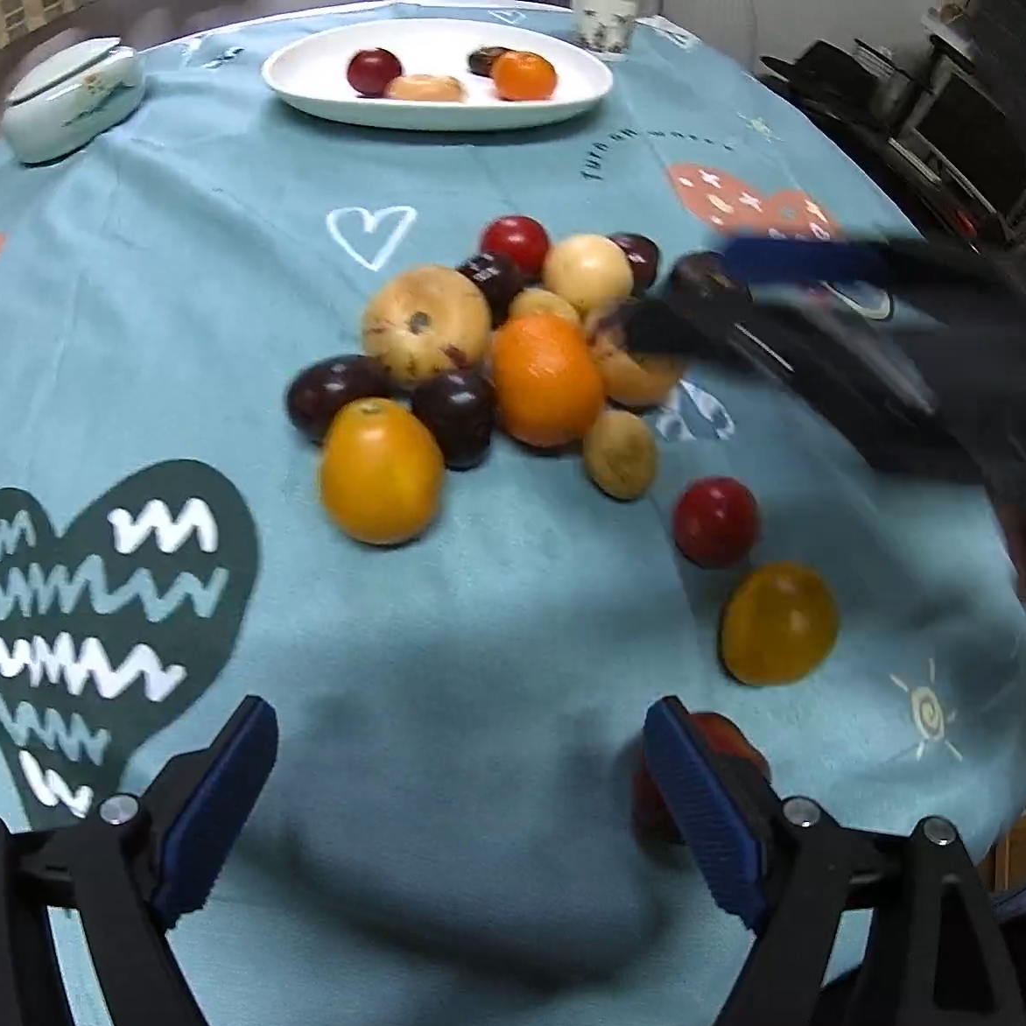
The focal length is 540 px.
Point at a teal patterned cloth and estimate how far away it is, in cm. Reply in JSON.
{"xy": [72, 539], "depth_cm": 15.6}
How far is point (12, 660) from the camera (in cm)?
14.2
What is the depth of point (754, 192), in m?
0.266
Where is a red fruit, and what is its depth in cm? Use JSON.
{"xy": [713, 516], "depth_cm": 15.7}
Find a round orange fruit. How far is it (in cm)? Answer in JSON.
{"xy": [382, 467], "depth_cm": 14.4}
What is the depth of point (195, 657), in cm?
14.9
